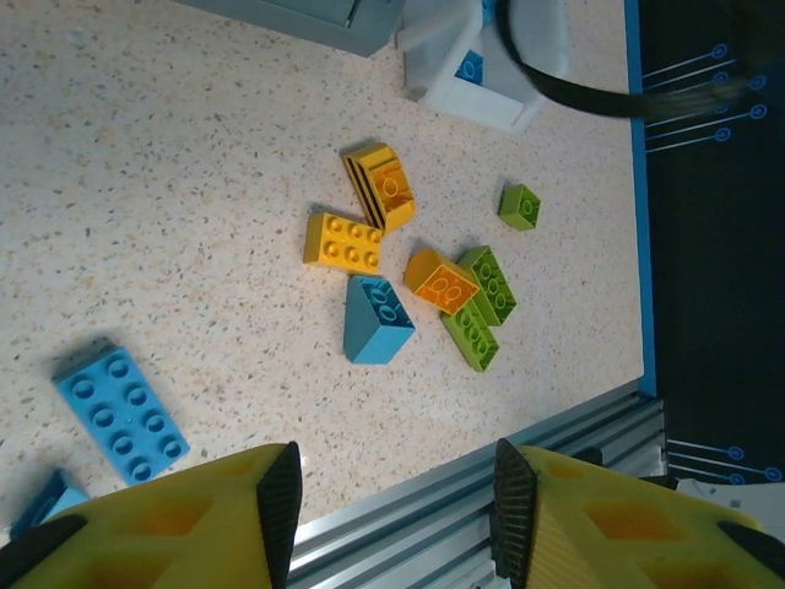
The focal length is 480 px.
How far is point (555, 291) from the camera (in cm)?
51.0
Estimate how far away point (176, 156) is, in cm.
26.0
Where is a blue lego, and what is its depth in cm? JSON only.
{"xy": [107, 393], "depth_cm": 22.0}
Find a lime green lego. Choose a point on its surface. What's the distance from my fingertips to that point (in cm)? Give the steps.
Where the fingertips would meet: pixel (398, 469), depth ≈ 9.3 cm
Lime green lego: pixel (494, 300), depth ≈ 40.8 cm
Ahead = object depth − fingertip depth = 40.8 − 9.3 = 31.5 cm
Right of the fingertips ≈ 8.6 cm
Down from the fingertips ≈ -2.9 cm
Total distance = √(ahead² + right² + down²) = √(31.5² + 8.6² + (-2.9)²) = 32.8 cm
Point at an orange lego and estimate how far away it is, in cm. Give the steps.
Location: (437, 281)
Edge pixels: (408, 261), (468, 300)
Size in the image = √((468 − 408)² + (300 − 261)²) = 72 px
Actual size ≈ 5.6 cm
Distance from the camera = focal length × actual size ÷ size in the image = 480 × 5.6 ÷ 72 = 37.3 cm
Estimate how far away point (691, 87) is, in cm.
65.4
